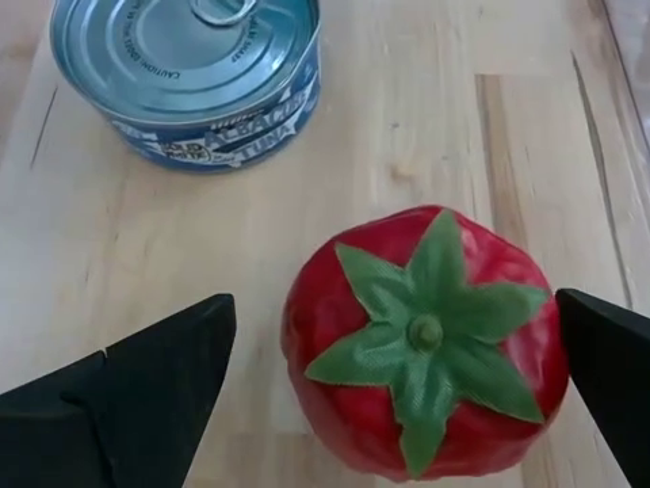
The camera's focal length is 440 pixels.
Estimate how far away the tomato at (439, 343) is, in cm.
8.7
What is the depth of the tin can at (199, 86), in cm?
13.8
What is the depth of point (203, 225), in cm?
15.2
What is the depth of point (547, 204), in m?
0.161
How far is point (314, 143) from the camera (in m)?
0.165
